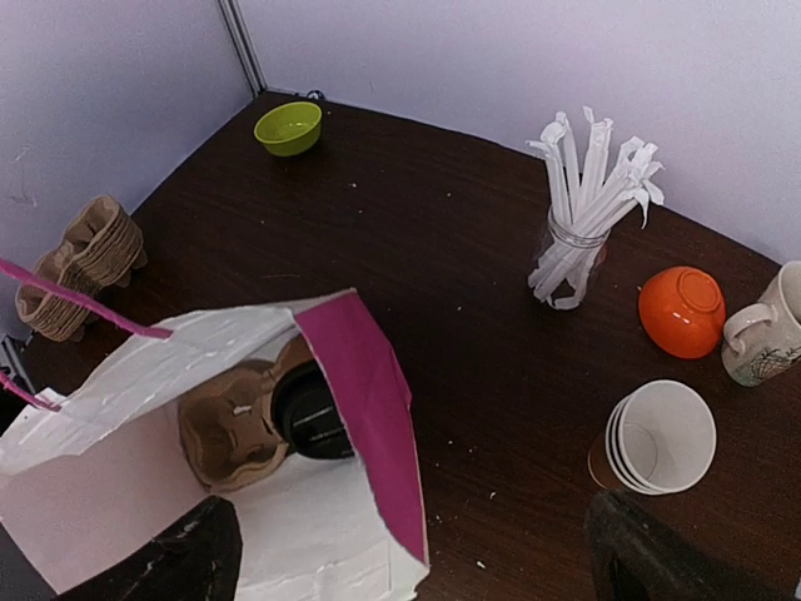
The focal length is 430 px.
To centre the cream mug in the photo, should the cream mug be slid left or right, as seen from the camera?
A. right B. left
B
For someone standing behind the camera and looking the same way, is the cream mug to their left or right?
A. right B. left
A
